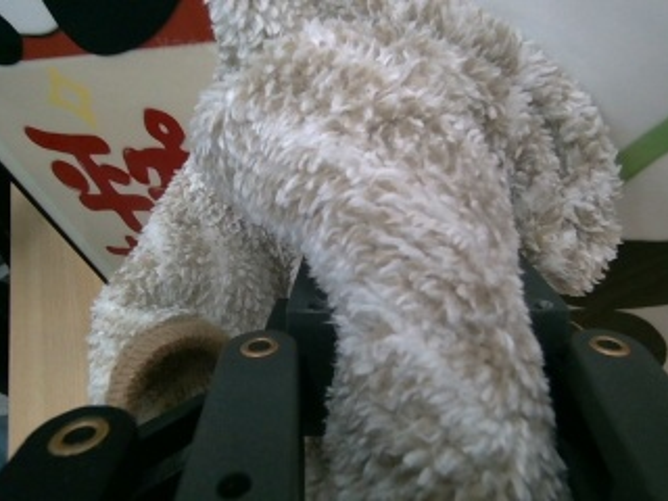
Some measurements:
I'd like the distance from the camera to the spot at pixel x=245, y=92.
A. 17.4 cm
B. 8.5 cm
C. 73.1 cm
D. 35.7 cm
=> B. 8.5 cm
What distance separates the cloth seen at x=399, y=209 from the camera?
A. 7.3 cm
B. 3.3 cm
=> A. 7.3 cm
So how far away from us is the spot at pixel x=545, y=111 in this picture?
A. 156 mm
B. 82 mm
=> B. 82 mm
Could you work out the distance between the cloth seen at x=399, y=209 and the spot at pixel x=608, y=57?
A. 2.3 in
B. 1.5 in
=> A. 2.3 in
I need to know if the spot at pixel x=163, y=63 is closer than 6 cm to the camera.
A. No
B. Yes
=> A. No
